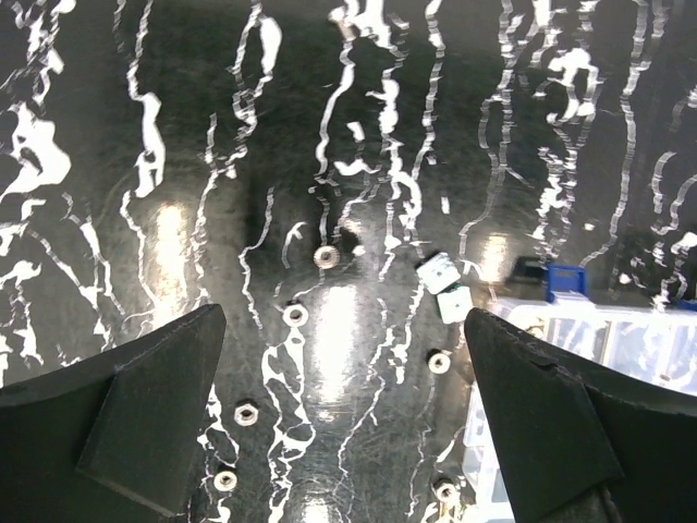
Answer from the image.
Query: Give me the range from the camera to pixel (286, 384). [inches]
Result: Around 10.2 in
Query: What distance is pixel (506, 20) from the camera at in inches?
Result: Around 9.6 in
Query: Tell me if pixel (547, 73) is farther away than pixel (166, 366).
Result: Yes
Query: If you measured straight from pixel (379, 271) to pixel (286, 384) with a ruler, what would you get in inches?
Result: Around 3.5 in
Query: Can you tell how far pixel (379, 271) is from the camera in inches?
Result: Around 10.1 in
